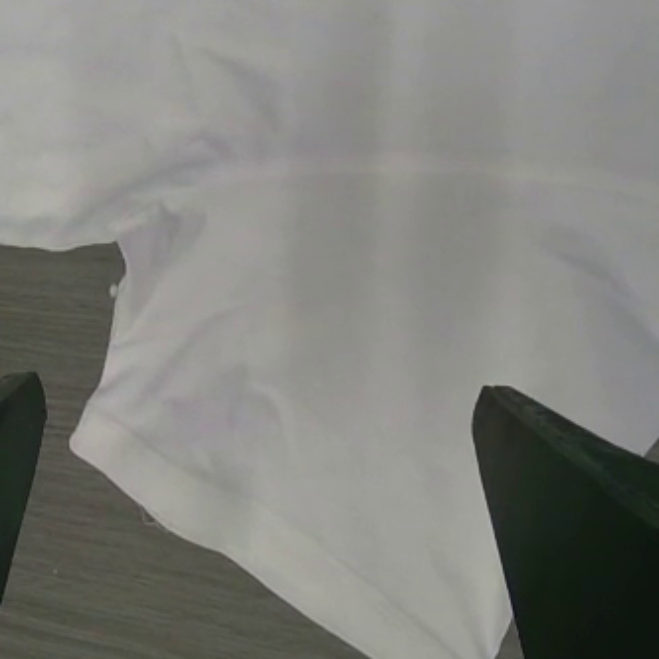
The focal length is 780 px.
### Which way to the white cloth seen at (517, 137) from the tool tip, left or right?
right

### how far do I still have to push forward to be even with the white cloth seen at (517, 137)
0.13m

